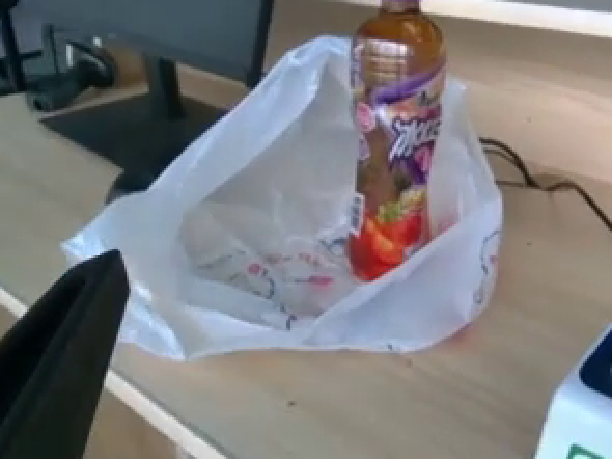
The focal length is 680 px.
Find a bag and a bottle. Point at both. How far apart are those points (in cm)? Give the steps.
Bag: at (231, 237), depth ≈ 57.0 cm
Bottle: at (397, 55), depth ≈ 43.5 cm
Gap in the image plane ≈ 16.6 cm
Depth gap = 57.0 - 43.5 = 13.5 cm
Distance = √(gap in the image plane² + depth gap²) = √(16.6² + 13.5²) = 21.4 cm
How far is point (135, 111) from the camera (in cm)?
86.7
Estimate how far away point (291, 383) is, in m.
0.423
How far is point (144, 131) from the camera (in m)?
0.802
